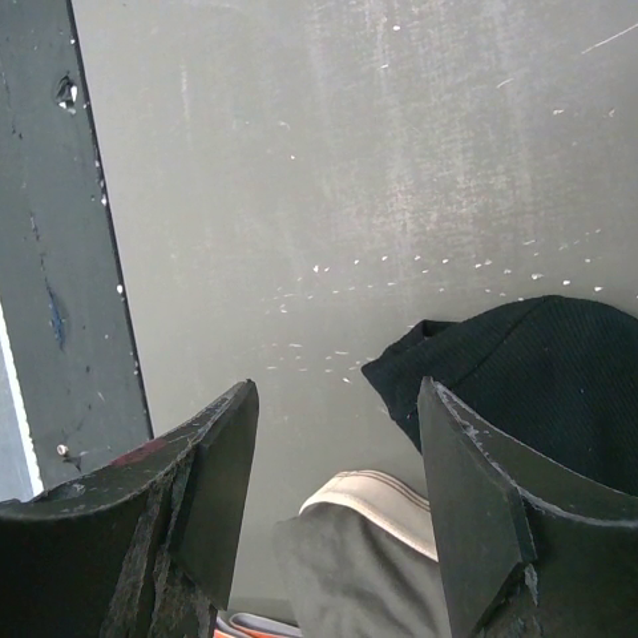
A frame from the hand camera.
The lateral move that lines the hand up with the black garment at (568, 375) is 9 centimetres to the right.
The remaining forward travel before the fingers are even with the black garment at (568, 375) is 3 centimetres.
